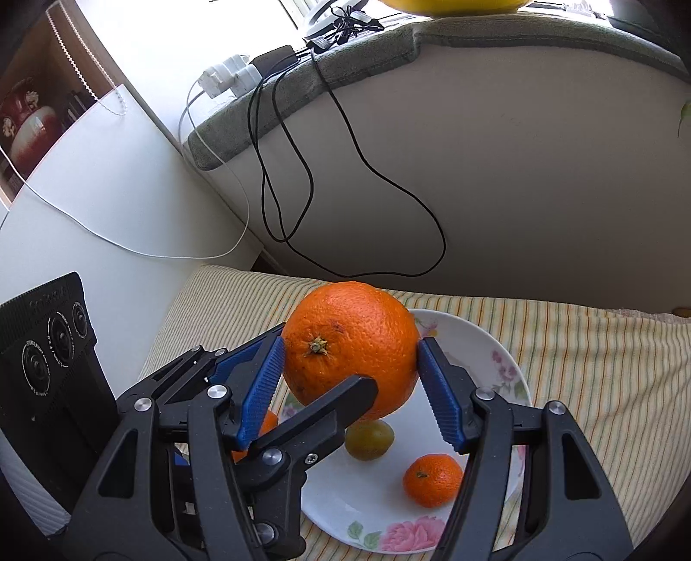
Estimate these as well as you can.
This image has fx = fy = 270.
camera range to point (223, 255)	0.524 m
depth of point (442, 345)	0.174 m
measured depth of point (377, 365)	0.103 m
